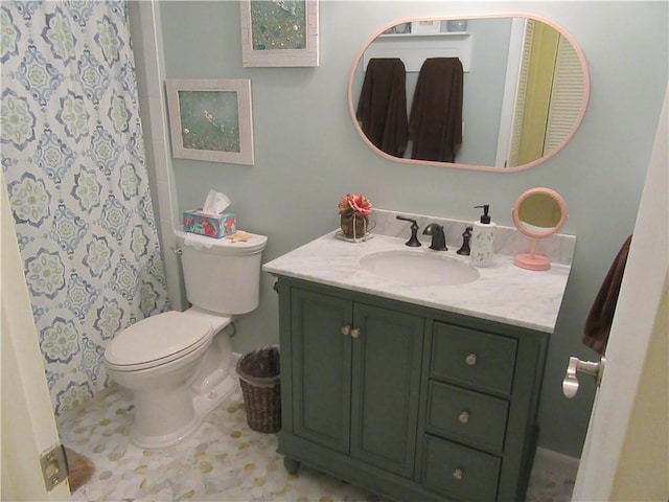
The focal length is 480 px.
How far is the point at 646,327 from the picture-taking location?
20.4 inches

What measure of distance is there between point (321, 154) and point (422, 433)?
1171mm

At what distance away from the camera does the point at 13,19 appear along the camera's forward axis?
5.79 feet

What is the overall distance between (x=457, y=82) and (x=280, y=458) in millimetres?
1630

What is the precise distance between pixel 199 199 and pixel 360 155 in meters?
0.93

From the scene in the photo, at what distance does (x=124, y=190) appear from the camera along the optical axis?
7.50 ft

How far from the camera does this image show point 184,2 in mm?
2129

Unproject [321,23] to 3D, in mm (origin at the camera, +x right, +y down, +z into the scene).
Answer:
(-51, -895, 1877)

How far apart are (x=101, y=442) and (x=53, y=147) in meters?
1.26

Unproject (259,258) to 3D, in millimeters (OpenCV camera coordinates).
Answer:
(-351, 37, 2236)

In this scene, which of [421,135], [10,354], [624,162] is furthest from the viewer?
[421,135]

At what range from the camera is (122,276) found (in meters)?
2.34

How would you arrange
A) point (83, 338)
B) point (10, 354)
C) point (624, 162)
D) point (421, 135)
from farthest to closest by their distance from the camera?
point (83, 338), point (421, 135), point (624, 162), point (10, 354)

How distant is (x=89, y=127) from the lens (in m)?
2.09

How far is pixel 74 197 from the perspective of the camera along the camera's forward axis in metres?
2.07

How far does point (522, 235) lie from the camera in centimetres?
172

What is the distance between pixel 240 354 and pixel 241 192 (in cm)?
90

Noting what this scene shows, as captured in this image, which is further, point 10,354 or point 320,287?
point 320,287

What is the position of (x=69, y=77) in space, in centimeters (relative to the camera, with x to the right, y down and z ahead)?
(-110, -72, 198)

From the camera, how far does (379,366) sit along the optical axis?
1.56 m

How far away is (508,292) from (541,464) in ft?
3.05

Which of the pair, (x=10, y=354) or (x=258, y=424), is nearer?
(x=10, y=354)

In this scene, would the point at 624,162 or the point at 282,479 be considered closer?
the point at 624,162
